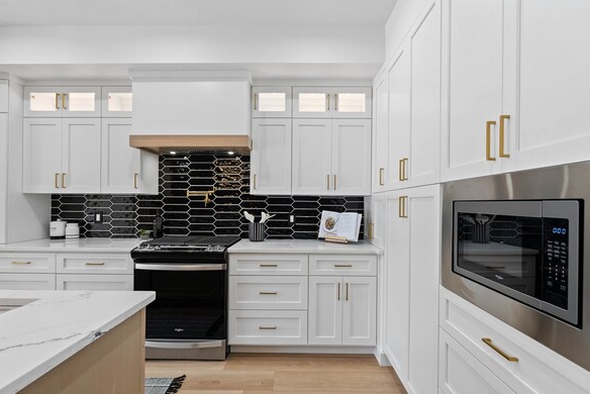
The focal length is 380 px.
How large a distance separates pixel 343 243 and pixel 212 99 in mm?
1671

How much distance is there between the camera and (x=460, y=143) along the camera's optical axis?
4.85ft

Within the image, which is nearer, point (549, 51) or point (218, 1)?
point (549, 51)

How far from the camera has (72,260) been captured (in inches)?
119

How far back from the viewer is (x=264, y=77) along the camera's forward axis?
3.26m

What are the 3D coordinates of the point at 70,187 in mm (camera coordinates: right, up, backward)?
(-2004, 86, -3348)

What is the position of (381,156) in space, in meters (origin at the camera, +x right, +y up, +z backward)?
(0.68, 0.32, -2.96)

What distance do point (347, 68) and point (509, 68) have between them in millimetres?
2017

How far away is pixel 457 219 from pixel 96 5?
2.78m

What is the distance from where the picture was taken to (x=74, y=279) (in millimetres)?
3019

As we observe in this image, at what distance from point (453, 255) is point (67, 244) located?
3036 millimetres

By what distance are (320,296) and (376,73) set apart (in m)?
1.88

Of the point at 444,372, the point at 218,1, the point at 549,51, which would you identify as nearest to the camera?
the point at 549,51

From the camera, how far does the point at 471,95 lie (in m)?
1.39

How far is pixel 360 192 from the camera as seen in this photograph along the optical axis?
10.9 feet

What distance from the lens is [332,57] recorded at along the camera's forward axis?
9.67 ft

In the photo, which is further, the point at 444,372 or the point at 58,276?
the point at 58,276

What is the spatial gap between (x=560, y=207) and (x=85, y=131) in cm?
355

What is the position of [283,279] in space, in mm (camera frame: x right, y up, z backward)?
(-91, -651, -2968)

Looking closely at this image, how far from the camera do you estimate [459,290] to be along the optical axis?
149 cm

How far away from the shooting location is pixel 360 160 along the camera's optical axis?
3324 millimetres

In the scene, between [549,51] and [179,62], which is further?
[179,62]

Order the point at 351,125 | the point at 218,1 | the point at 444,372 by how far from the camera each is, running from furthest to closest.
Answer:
the point at 351,125 → the point at 218,1 → the point at 444,372
